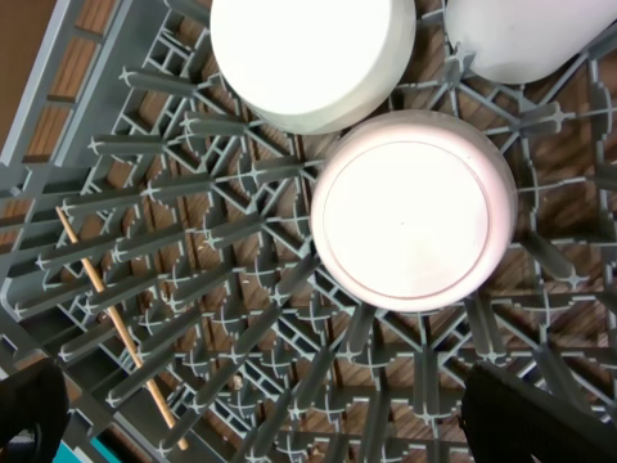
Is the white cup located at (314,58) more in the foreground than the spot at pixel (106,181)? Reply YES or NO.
YES.

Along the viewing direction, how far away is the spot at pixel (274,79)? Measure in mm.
It's about 226 mm away.

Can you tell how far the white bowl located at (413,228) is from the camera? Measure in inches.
Looks like 8.5 in.

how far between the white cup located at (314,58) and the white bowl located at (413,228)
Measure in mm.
Looks like 102 mm.

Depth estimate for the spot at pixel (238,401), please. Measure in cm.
It's 36.5 cm away.

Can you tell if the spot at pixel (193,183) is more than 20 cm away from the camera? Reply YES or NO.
YES.

